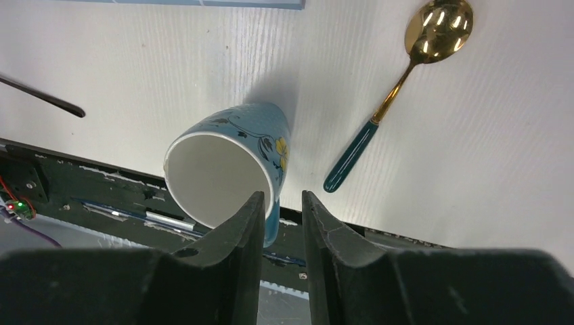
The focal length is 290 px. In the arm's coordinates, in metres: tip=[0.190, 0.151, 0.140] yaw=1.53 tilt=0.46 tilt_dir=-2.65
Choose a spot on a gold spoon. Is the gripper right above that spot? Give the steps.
Gold spoon: at (439, 30)
Spot straight below the gripper: (320, 112)
Offset right in the picture ≈ 0.081 m
Offset up in the picture ≈ 0.071 m
Picture right, in the arm's axes = (cos(yaw), sin(yaw)) = (cos(1.53), sin(1.53)) = (0.041, 0.999)
Picture up, in the arm's axes = (-sin(yaw), cos(yaw)) = (-0.999, 0.041)
Move = offset right × picture right + offset up × picture up = 0.081 × (0.041, 0.999) + 0.071 × (-0.999, 0.041) = (-0.068, 0.084) m
Goal = tip + move = (0.190, 0.151) + (-0.068, 0.084) = (0.122, 0.235) m
Distance to move = √((-0.068)² + 0.084²) = 0.108 m
Lined up (within 0.02 m)? 0.108 ≥ 0.02, so no
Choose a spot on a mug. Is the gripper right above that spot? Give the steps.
Mug: at (223, 168)
Spot straight below the gripper: (320, 112)
Offset right in the picture ≈ -0.070 m
Offset up in the picture ≈ -0.035 m
Picture right, in the arm's axes = (cos(yaw), sin(yaw)) = (cos(1.53), sin(1.53)) = (0.041, 0.999)
Picture up, in the arm's axes = (-sin(yaw), cos(yaw)) = (-0.999, 0.041)
Move = offset right × picture right + offset up × picture up = -0.070 × (0.041, 0.999) + (-0.035) × (-0.999, 0.041) = (0.032, -0.071) m
Goal = tip + move = (0.190, 0.151) + (0.032, -0.071) = (0.222, 0.080) m
Distance to move = √(0.032² + (-0.071)²) = 0.078 m
Lined up (within 0.02 m)? 0.078 ≥ 0.02, so no
